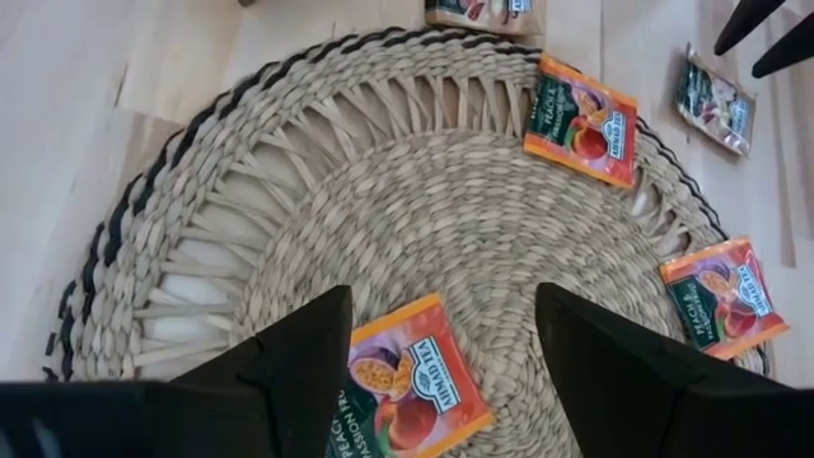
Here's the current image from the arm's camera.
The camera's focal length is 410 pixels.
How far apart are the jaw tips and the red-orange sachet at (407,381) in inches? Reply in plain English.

The red-orange sachet at (407,381) lies roughly 3.3in from the fingertips.

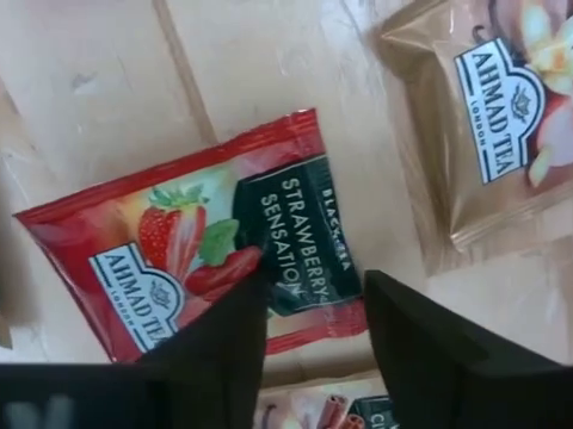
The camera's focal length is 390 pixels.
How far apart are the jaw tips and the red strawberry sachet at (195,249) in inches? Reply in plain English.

The red strawberry sachet at (195,249) lies roughly 1.4in from the fingertips.

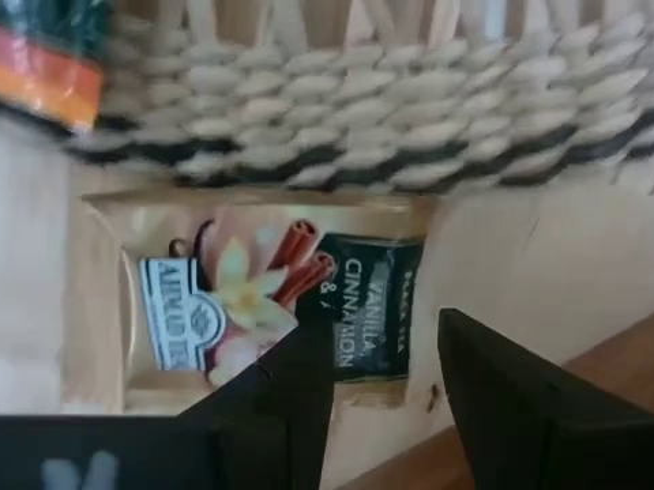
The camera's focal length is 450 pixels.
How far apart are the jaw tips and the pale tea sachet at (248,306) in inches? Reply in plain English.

The pale tea sachet at (248,306) lies roughly 1.3in from the fingertips.

